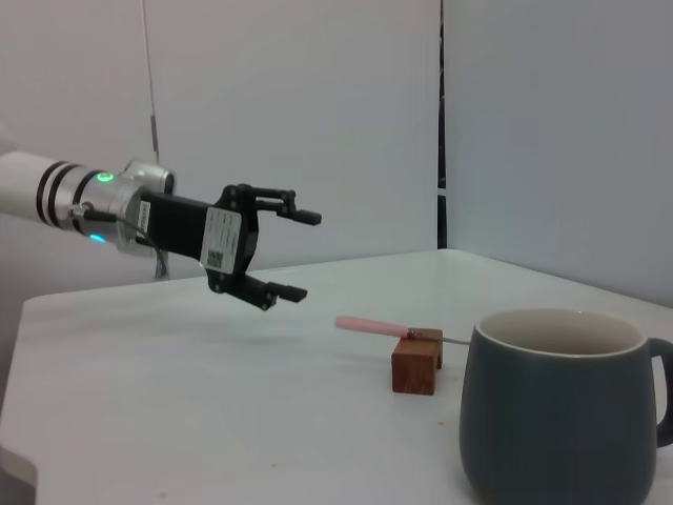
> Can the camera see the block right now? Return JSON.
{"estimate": true}
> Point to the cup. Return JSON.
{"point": [565, 404]}
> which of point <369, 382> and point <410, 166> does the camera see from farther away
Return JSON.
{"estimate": "point <410, 166>"}
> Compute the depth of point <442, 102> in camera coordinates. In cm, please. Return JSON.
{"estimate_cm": 94.0}
